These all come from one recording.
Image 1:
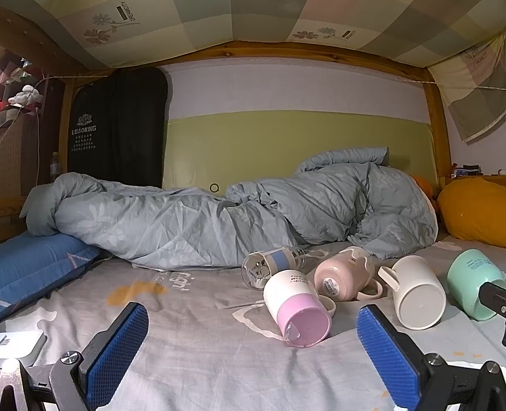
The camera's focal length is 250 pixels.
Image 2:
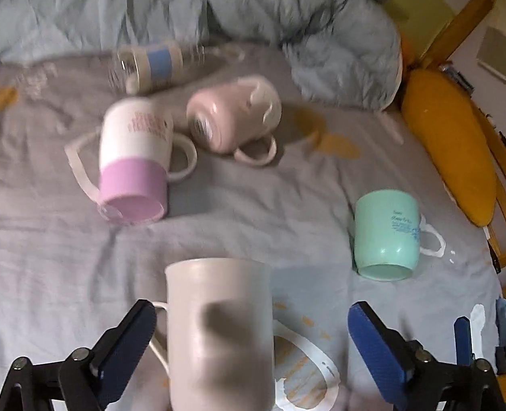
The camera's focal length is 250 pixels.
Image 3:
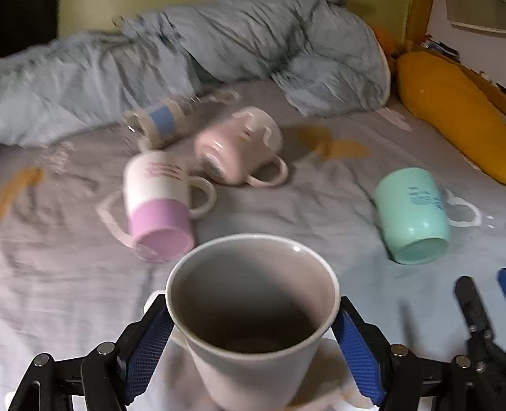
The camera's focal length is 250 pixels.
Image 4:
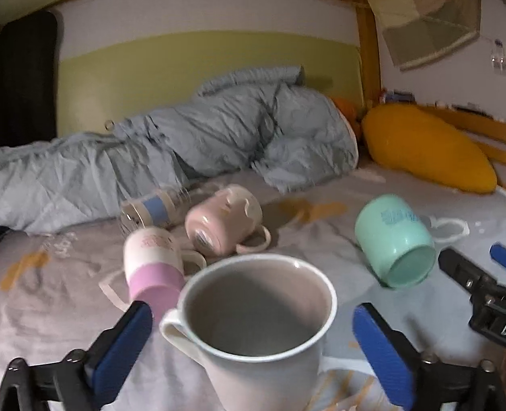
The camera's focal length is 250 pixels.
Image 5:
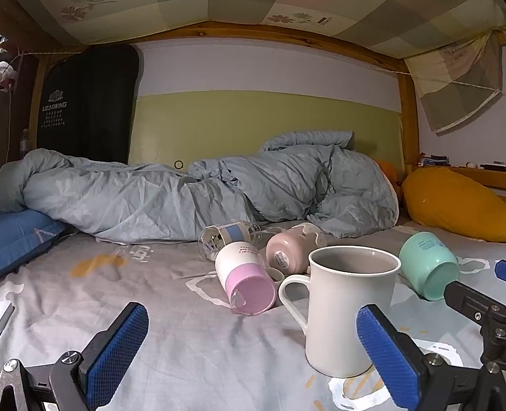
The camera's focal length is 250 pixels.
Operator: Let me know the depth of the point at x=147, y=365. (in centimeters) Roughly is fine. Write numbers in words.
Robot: eighteen centimetres
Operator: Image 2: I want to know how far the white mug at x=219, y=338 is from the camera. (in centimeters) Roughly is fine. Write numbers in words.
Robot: thirteen centimetres
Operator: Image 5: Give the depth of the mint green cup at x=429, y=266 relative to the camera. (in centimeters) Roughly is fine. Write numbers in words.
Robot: twenty-eight centimetres
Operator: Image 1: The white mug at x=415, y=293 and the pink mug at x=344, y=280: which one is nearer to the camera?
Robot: the white mug
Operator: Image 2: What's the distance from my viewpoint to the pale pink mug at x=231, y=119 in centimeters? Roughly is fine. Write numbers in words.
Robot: twenty-five centimetres
